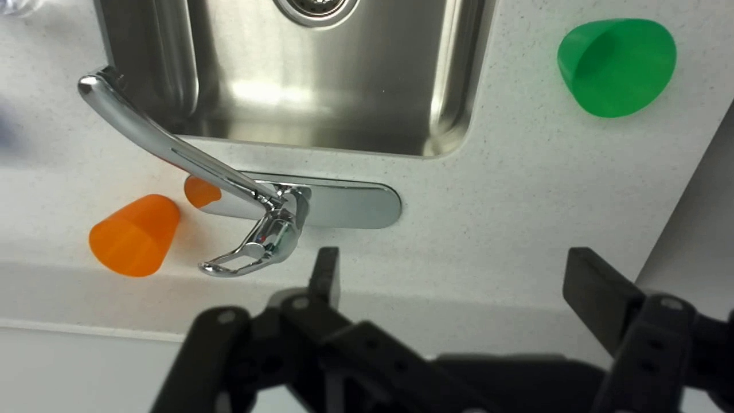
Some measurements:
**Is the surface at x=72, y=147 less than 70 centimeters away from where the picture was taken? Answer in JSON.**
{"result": true}

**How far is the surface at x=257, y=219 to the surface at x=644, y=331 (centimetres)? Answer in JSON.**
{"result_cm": 45.5}

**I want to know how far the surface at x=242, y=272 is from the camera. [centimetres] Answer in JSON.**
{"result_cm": 35.2}

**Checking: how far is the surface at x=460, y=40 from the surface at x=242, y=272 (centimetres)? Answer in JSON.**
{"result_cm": 37.9}

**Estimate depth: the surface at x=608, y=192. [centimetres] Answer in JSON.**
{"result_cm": 48.1}

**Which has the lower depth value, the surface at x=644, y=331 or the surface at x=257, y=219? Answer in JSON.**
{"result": "surface at x=644, y=331"}

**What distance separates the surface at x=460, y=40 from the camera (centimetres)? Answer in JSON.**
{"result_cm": 51.9}

